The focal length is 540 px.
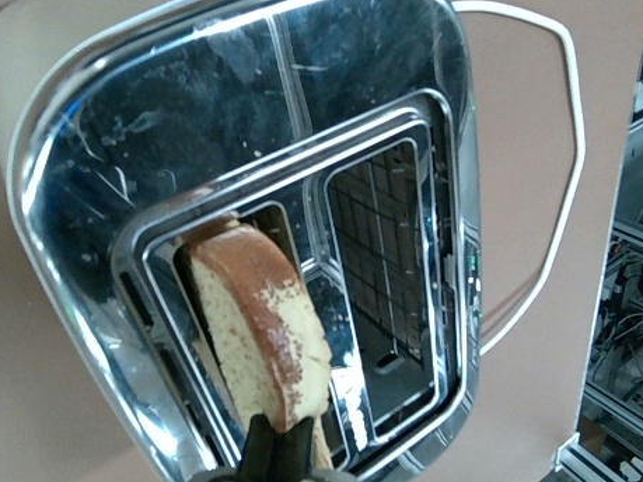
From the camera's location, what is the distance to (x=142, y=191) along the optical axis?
0.452 feet

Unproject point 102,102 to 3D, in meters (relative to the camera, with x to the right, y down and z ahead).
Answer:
(-0.050, -0.032, 0.125)

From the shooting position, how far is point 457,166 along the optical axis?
19.9cm

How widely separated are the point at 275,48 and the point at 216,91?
0.02 m

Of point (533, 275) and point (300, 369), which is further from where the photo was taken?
point (533, 275)

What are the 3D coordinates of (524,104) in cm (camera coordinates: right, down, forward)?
(18.1, -12.1, 48.3)

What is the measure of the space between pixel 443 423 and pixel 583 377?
641mm

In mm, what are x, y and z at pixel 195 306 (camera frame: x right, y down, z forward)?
(-38, 20, 162)

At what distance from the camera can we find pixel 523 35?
447mm

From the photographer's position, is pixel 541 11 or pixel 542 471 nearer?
pixel 541 11

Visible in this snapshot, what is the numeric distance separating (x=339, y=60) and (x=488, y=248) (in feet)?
1.40

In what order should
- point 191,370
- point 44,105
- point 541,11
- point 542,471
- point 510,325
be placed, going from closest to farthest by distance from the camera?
1. point 44,105
2. point 191,370
3. point 541,11
4. point 510,325
5. point 542,471

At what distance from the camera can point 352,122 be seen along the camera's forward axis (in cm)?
16.3

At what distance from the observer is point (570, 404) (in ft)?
2.70

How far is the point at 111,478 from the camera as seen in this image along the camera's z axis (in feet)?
1.32

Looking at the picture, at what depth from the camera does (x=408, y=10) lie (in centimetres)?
16.0

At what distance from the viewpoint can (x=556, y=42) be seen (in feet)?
1.55

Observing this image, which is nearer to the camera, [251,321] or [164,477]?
[251,321]

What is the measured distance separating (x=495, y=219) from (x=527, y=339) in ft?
0.70

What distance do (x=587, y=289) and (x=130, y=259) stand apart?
26.74 inches

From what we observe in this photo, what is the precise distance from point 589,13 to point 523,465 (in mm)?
652

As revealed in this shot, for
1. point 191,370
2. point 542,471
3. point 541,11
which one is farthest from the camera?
point 542,471

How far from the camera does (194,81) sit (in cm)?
13.4
